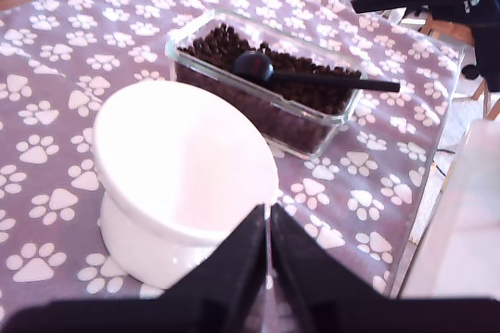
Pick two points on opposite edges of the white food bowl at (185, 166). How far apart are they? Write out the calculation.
Physical size: about 13.1 cm
Edges: (100, 224), (239, 111)
Size in the image = sqrt((239 - 100)^2 + (224 - 111)^2) = 179 px
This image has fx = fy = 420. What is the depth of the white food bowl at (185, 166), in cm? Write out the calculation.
Depth = focal length * physical size / size in the image = 420 * 13.1 / 179 = 30.7 cm
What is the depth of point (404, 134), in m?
0.463
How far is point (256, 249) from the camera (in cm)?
10.3
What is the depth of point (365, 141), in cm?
43.9
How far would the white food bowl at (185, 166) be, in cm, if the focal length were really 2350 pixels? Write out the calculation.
Depth = focal length * physical size / size in the image = 2350 * 13.1 / 179 = 172.0 cm
